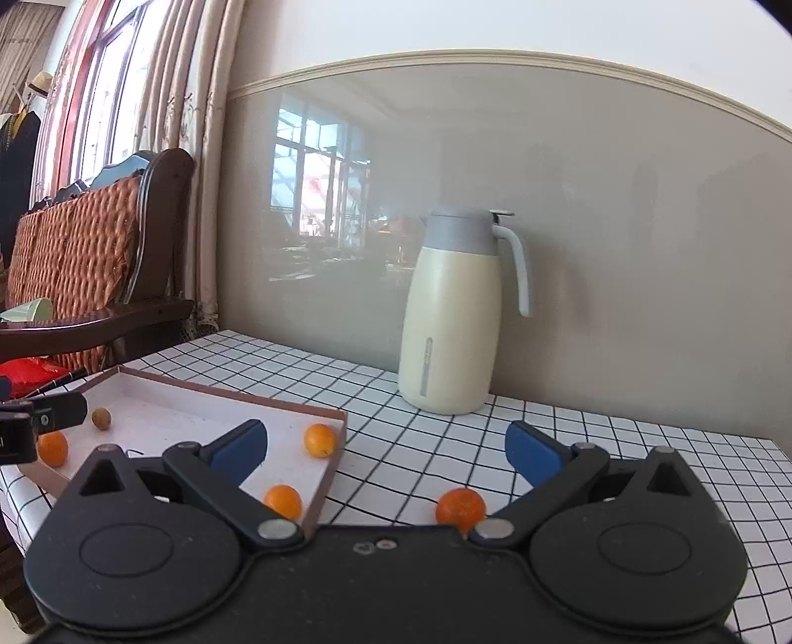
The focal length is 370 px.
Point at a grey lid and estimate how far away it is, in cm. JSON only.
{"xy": [460, 233], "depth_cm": 43.8}
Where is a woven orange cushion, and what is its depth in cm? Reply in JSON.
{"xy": [74, 258], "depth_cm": 72.6}
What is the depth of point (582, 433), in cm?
45.1
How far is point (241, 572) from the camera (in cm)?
4.5
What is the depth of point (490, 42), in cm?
47.1
